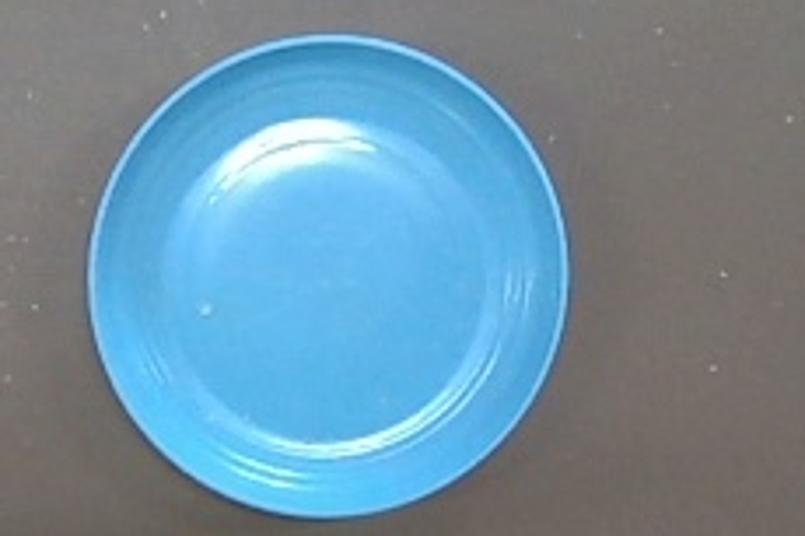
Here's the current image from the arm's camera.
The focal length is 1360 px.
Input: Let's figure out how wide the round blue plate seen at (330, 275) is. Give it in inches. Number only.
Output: 7.9
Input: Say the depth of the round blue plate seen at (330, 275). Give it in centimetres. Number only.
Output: 57.4
